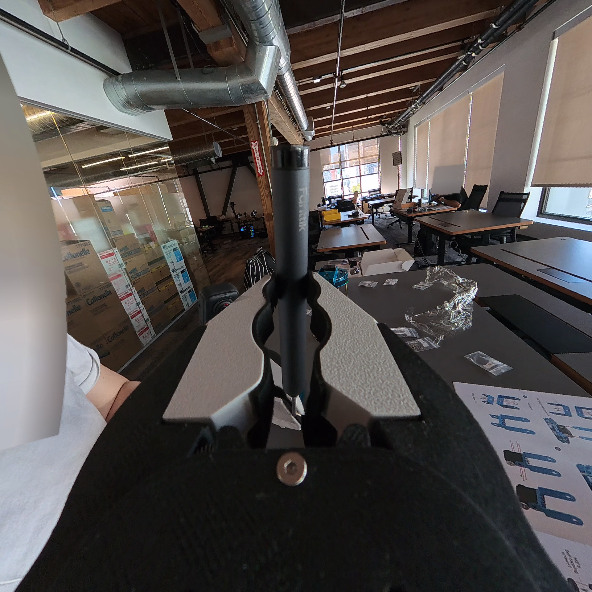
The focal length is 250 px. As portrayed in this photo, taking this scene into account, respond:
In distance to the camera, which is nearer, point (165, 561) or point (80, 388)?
point (165, 561)

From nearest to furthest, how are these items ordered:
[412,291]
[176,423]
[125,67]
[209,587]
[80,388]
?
[209,587], [176,423], [80,388], [412,291], [125,67]

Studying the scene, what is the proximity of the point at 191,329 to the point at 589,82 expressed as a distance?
5884mm

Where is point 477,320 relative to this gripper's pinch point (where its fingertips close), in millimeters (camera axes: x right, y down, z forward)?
(435, 72, 440)

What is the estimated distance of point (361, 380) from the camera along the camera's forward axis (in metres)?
0.073

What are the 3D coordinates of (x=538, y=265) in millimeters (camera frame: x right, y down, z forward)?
(1680, -213, 1721)

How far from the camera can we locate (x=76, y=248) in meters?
2.284

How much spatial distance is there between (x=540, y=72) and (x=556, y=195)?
1.765 metres

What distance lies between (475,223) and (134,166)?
13.359 feet

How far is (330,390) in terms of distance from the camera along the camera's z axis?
7.0cm

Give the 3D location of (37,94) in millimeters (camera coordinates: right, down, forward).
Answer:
(-2103, -1642, 2021)

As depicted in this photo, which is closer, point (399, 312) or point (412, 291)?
point (399, 312)

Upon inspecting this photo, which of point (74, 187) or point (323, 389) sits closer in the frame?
point (323, 389)

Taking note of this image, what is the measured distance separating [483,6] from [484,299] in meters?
4.975

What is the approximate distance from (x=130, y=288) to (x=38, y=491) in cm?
307.7

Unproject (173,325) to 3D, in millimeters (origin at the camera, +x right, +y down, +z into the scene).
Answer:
(-1712, 410, 3461)

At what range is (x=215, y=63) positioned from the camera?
123.33 inches

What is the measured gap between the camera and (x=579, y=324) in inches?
20.69

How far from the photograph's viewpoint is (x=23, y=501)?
23.6 centimetres

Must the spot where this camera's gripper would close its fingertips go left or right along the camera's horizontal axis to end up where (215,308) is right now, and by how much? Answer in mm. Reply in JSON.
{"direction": "left", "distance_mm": 91}

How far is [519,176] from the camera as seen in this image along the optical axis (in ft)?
13.834

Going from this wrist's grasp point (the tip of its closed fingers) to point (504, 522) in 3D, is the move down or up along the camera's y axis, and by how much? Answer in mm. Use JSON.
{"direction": "down", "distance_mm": 55}

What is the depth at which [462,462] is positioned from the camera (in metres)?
0.055

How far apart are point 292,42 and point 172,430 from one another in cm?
513.4

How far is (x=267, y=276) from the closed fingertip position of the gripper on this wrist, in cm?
2.9

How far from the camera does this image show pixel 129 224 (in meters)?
2.898

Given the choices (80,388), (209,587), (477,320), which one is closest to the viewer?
(209,587)
